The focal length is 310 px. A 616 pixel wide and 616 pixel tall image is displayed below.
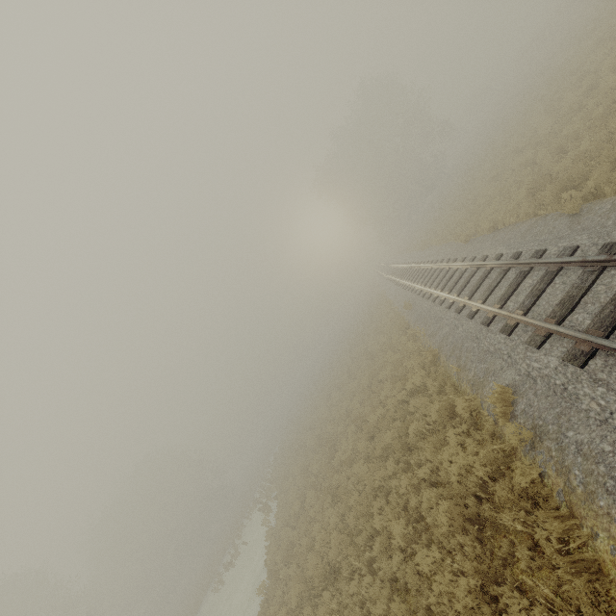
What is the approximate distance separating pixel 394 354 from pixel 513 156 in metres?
13.0

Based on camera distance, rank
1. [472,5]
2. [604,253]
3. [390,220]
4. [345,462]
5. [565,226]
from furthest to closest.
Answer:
1. [472,5]
2. [390,220]
3. [345,462]
4. [565,226]
5. [604,253]

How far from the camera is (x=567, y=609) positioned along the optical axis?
3.87 m

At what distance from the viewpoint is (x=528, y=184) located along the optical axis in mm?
12164

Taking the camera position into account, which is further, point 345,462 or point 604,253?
point 345,462

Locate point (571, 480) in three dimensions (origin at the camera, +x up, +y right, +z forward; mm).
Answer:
(-2485, 3786, 4430)

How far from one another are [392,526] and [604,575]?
422 centimetres

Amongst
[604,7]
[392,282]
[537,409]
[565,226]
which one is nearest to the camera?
[537,409]

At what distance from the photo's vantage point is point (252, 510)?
3206cm

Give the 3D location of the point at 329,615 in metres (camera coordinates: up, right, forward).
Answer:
(-8.24, 0.58, 8.25)

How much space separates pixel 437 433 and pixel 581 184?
8639 mm

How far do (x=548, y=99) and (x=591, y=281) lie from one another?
1937 cm

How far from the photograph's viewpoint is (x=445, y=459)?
7164 mm

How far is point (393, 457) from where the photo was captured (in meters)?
10.5

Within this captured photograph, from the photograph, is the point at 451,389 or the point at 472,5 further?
the point at 472,5

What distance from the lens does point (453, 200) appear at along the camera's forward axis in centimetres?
2809

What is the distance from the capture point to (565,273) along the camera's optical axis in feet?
22.6

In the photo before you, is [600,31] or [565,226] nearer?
[565,226]

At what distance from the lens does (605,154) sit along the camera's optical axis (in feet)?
27.2

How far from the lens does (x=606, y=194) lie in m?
7.72
